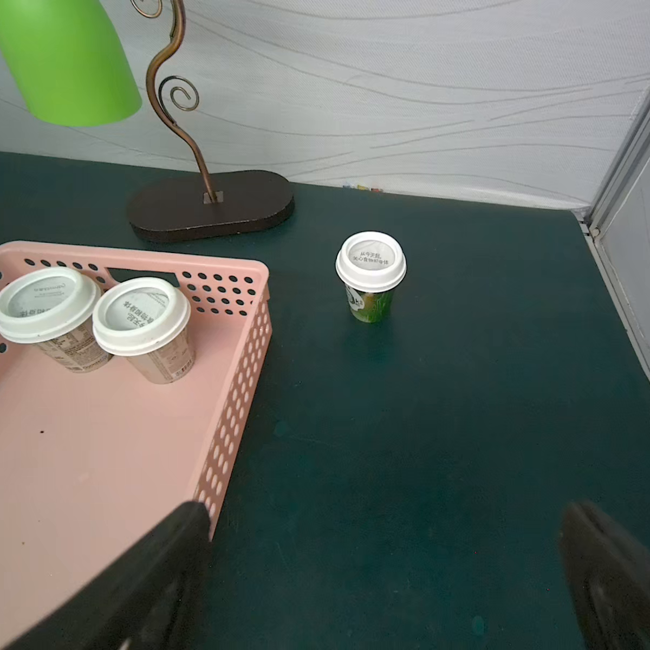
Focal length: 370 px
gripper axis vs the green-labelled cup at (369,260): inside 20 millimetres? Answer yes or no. No.
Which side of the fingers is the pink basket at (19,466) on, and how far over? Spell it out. Left two hundred ninety-eight millimetres.
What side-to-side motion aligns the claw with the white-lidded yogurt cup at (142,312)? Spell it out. Left two hundred seven millimetres.
